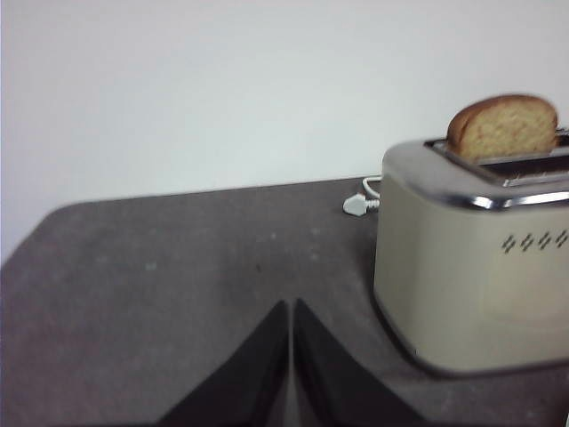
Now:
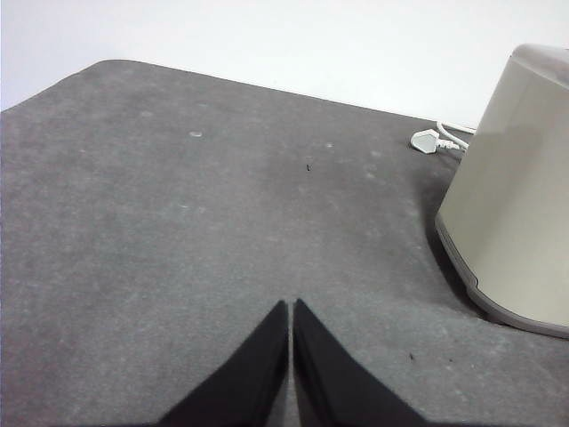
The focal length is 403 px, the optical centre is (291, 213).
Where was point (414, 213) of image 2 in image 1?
[358, 285]
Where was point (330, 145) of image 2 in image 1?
[274, 235]
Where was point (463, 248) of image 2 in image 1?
[397, 319]
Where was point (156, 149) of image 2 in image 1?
[118, 295]
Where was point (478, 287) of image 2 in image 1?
[417, 353]
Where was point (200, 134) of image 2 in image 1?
[155, 265]
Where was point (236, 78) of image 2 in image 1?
[177, 191]
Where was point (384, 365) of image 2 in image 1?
out of view
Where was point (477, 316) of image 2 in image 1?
[425, 376]
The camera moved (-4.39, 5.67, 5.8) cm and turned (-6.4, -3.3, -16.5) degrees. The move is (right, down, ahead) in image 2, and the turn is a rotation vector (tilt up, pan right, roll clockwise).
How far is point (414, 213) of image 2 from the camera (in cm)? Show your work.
Match in image 1: (358, 285)
Lens distortion: small
Without the rotation = (358, 285) rotated by (6.4, 3.3, 16.5) degrees = (364, 260)
Parallax in x = 364 - 414 = -50 px
Pixels from centre = 364 - 291 = 73 px
Depth = (focal length × move right - pixels from centre × move ahead) / parallax = (403 × (-4.39) - 73 × 5.8) / (-50) = (-1769.17 - 423.4) / (-50) = -2192.57 / (-50) = 43.9 cm
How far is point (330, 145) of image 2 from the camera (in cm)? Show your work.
Match in image 1: (274, 235)
Lens distortion: small
Without the rotation = (274, 235) rotated by (6.4, 3.3, 16.5) degrees = (298, 188)
Parallax in y = 188 - 145 = 43 px
Pixels from centre = 188 - 213 = -25 px
Depth = (focal length × move down - pixels from centre × move ahead) / parallax = (403 × 5.67 - (-25) × 5.8) / 43 = (2285.01 - (-145)) / 43 = 2430.01 / 43 = 56.5 cm
